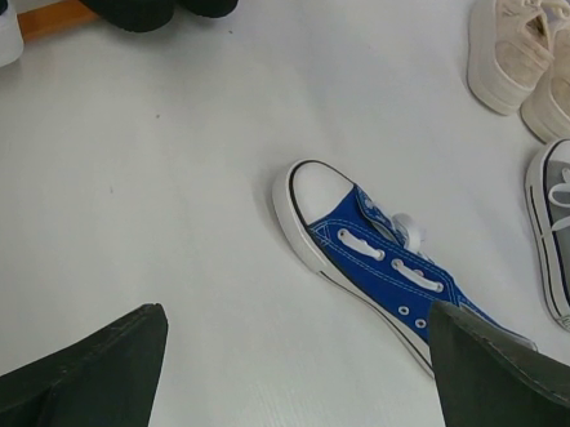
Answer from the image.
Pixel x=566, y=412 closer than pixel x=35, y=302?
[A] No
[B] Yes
B
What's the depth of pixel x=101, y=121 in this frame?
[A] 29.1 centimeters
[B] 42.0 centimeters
B
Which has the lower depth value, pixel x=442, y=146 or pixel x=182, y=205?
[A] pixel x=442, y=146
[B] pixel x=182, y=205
B
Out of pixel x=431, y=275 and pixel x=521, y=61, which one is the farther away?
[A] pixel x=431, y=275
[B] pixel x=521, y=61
B
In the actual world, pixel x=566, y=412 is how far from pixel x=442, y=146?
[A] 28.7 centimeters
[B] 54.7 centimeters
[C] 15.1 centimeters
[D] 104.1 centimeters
B
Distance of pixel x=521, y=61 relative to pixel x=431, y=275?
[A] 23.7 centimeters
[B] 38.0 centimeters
B
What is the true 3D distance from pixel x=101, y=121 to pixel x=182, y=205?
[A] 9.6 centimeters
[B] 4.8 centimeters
A
